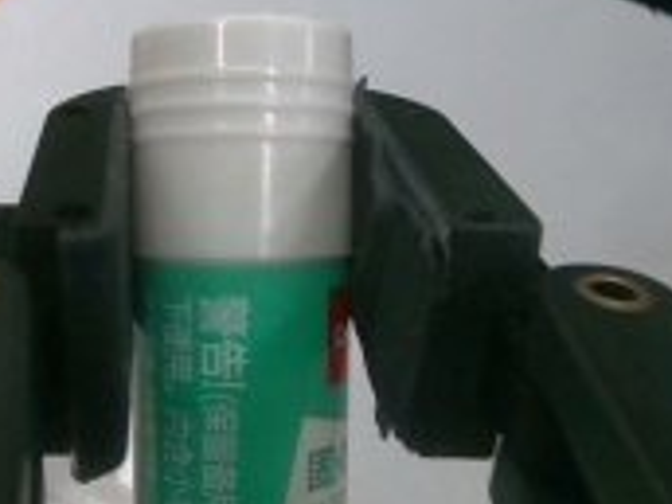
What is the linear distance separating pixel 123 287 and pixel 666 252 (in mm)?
299

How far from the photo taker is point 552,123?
0.373 m

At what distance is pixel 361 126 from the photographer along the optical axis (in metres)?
0.093

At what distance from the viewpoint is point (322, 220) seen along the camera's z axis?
8.6 centimetres

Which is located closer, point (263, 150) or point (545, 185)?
point (263, 150)

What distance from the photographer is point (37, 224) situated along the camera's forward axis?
0.230 ft

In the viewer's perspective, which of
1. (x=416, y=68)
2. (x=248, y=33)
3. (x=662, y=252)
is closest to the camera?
(x=248, y=33)

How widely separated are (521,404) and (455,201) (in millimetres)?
18

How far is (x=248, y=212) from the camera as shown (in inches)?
3.24

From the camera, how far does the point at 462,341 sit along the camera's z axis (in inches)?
3.05

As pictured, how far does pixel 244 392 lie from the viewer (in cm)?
8.0

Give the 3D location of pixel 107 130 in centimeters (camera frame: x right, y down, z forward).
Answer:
(-2.4, -1.3, 8.7)

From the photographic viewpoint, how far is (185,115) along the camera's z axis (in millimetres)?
84

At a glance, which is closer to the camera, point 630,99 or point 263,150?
point 263,150

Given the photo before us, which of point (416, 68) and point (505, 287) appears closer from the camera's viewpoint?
point (505, 287)

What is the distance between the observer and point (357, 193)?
0.090 metres

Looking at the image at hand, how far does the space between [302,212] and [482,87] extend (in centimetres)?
30.8

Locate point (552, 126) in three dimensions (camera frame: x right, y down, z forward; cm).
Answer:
(8.7, -5.2, 37.2)

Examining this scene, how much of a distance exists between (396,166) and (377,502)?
0.186 m

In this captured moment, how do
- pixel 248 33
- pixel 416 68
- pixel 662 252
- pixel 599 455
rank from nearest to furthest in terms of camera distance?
1. pixel 599 455
2. pixel 248 33
3. pixel 662 252
4. pixel 416 68

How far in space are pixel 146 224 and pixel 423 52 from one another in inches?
12.51

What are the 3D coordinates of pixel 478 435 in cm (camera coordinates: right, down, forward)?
(1.3, 1.7, 8.1)

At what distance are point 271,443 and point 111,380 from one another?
0.017 metres
